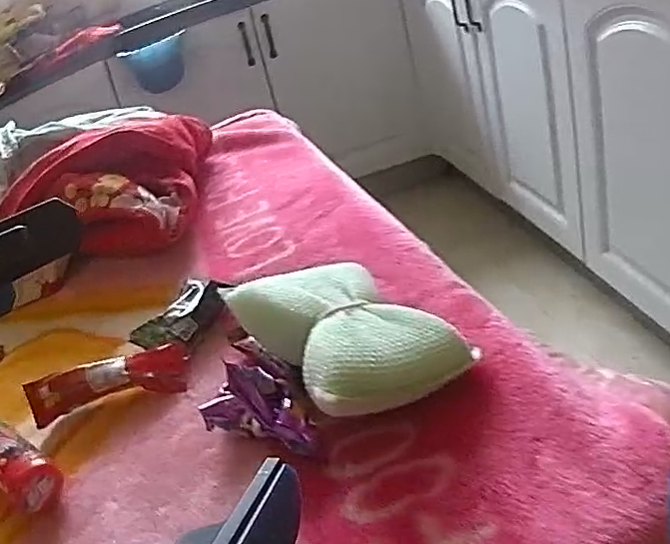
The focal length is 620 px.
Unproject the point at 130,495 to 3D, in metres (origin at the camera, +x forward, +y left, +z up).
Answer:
(0.291, 0.111, -0.110)

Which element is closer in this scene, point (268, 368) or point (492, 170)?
point (268, 368)

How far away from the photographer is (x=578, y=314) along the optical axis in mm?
1149

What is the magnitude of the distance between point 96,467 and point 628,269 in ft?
3.096

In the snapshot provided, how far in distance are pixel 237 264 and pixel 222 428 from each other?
181 millimetres

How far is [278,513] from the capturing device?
0.110m

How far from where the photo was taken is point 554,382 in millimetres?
273

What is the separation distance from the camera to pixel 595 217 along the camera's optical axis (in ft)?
3.401

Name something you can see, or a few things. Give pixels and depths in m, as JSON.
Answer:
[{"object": "small red can", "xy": [14, 465], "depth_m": 0.293}, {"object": "green pouch", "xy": [361, 340], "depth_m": 0.277}, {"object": "purple wrapper", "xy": [257, 405], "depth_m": 0.282}, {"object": "dark wrapper", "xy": [182, 315], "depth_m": 0.388}, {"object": "red stick wrapper", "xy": [107, 382], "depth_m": 0.354}, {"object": "floor", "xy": [541, 261], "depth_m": 1.346}]

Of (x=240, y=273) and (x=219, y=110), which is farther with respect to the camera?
(x=219, y=110)

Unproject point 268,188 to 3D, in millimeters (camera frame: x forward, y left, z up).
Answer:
(596, 67, 81)

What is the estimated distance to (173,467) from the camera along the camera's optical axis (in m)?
0.301

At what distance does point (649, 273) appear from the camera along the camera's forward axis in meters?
0.931

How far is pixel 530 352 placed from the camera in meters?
0.298

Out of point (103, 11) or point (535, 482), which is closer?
point (535, 482)

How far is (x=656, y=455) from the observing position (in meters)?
0.223

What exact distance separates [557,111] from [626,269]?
0.318 metres

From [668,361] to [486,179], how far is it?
72.1cm
